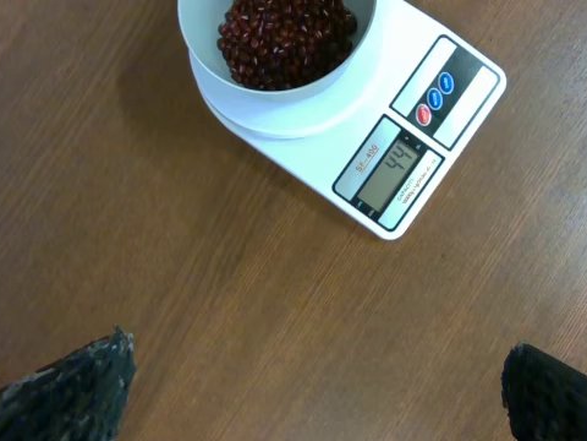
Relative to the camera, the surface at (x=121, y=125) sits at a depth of 0.340m.
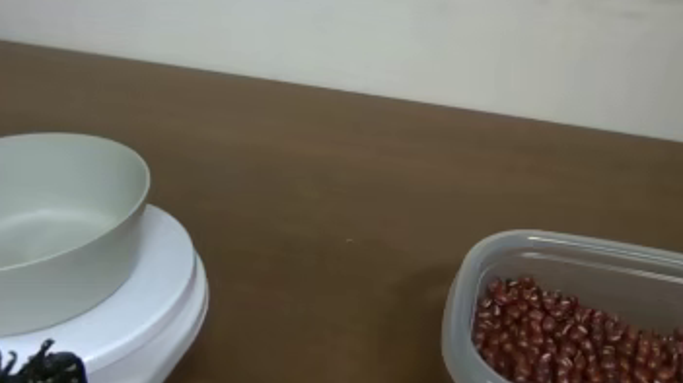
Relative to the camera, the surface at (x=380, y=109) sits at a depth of 0.608m.
